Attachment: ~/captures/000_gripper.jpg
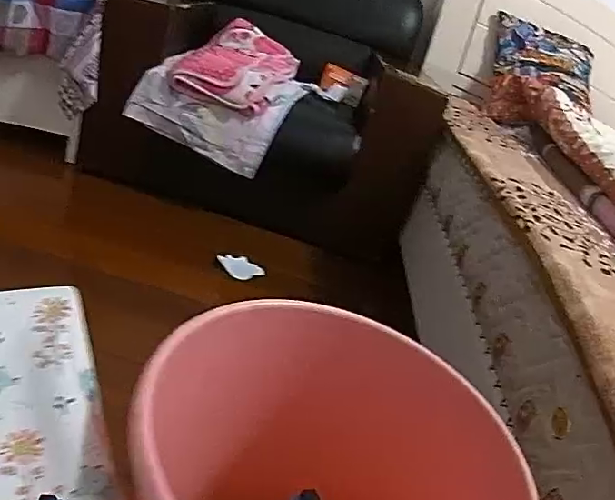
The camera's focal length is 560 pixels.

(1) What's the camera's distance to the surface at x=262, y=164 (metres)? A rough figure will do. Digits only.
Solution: 1.4
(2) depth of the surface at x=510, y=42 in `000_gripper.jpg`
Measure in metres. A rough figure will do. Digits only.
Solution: 1.8
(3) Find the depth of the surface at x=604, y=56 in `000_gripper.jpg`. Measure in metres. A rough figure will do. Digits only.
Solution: 1.8
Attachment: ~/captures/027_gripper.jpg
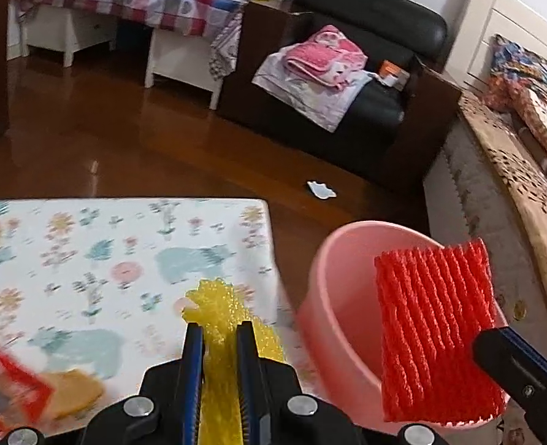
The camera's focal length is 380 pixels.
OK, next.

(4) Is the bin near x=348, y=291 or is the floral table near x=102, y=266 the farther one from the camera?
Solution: bin
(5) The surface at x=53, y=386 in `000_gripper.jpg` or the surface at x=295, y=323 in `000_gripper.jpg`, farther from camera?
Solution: surface at x=295, y=323 in `000_gripper.jpg`
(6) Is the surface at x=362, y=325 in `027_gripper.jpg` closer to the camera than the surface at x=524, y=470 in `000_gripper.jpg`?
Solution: No
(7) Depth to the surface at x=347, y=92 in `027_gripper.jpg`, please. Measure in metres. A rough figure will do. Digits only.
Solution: 1.4
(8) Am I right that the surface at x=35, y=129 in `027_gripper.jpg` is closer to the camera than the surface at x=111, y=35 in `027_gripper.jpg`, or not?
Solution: Yes
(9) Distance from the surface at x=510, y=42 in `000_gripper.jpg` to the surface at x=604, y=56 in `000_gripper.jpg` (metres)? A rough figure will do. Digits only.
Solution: 0.4
